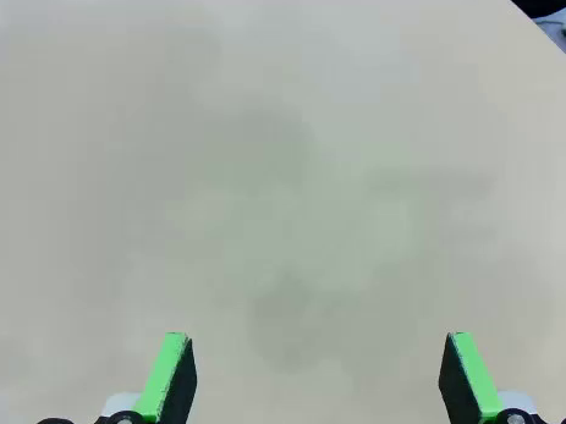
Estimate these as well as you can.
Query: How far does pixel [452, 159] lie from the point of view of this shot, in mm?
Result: 287 millimeters
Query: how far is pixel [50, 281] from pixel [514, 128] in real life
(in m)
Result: 0.336 meters
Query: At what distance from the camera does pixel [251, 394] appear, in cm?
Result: 24.7 centimeters
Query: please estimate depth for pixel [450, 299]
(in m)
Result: 0.271 meters
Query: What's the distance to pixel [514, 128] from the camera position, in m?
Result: 0.299 meters
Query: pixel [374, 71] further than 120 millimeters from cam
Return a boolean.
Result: true
